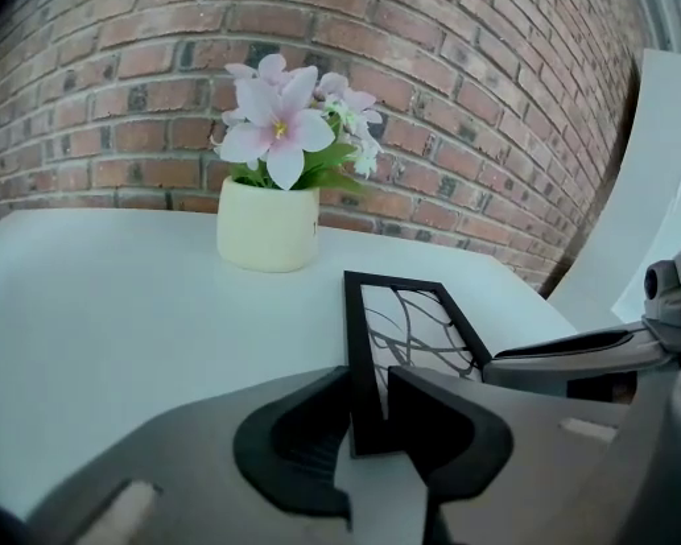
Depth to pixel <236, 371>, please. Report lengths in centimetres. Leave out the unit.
10.8
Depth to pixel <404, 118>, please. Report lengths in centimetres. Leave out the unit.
25.0
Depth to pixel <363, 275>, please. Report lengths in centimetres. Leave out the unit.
20.1
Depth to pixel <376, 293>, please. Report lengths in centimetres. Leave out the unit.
18.3
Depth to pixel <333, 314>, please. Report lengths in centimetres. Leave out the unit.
16.0
